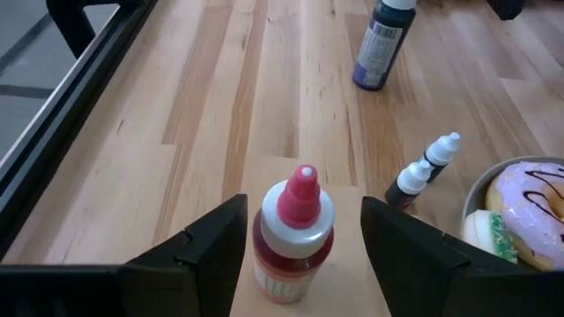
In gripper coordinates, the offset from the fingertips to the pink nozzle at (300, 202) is 0.00 metres left, 0.01 metres up and 0.01 metres back.
